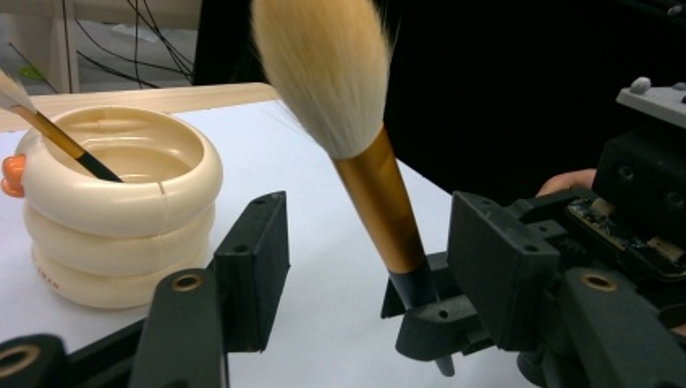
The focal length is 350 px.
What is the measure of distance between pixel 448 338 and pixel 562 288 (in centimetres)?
5.7

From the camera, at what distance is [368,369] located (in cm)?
25.2

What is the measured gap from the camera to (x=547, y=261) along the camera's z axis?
0.232ft

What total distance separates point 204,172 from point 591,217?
7.81 inches

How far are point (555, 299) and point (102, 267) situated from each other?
210mm

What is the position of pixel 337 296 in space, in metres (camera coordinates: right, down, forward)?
(-0.005, 0.085, 0.293)

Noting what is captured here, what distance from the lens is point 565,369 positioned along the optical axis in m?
0.06

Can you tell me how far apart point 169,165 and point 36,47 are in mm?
1658

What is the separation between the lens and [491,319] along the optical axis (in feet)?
0.26

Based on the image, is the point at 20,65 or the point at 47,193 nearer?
the point at 47,193

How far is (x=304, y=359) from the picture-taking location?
240mm

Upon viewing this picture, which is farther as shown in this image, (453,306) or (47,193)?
(47,193)

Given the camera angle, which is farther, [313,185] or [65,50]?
[65,50]

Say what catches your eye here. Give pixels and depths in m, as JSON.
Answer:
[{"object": "big brush", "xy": [356, 122], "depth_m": 0.066}]

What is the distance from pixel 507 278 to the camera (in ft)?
0.25

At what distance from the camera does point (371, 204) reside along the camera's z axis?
8.3 centimetres

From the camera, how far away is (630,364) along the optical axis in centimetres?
4.9

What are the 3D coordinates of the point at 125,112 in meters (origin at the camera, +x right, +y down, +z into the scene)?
(-0.141, -0.053, 0.226)
